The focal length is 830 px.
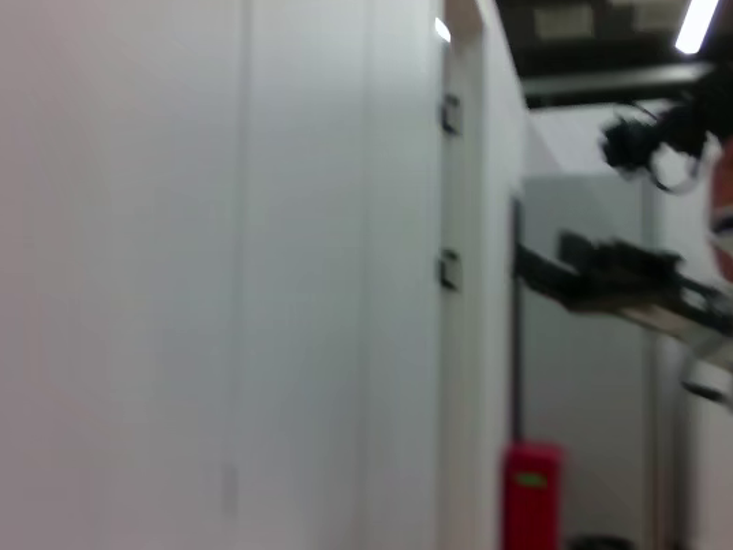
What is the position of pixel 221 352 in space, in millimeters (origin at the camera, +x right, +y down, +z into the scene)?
(-120, 65, 691)

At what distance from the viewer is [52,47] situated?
0.495 m

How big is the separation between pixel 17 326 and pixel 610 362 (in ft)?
6.413

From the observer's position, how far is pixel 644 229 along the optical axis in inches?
88.47

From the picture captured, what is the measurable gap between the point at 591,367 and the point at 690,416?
14.59 inches

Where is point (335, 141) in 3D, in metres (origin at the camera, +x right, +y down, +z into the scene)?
(-0.036, -0.152, 0.941)

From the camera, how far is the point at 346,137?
0.975m

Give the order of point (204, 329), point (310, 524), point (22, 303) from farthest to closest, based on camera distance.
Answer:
1. point (310, 524)
2. point (204, 329)
3. point (22, 303)

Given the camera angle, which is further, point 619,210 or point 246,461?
point 619,210

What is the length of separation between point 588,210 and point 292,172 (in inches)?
62.62

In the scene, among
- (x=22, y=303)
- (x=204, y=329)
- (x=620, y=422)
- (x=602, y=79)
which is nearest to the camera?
(x=22, y=303)

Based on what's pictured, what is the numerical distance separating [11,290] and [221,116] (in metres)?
0.279

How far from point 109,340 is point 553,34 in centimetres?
302.6

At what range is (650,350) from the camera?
7.270ft

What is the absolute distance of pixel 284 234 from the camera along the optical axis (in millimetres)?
810

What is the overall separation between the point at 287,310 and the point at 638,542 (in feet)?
5.593

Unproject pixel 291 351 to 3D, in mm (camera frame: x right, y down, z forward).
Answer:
(-75, 77, 829)

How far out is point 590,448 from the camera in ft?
7.251

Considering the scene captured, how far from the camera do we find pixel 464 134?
5.356 feet

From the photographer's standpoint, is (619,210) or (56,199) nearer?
(56,199)

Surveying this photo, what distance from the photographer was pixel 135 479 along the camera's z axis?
22.69 inches

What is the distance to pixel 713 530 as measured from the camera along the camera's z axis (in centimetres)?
232.5

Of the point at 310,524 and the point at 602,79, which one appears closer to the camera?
the point at 310,524
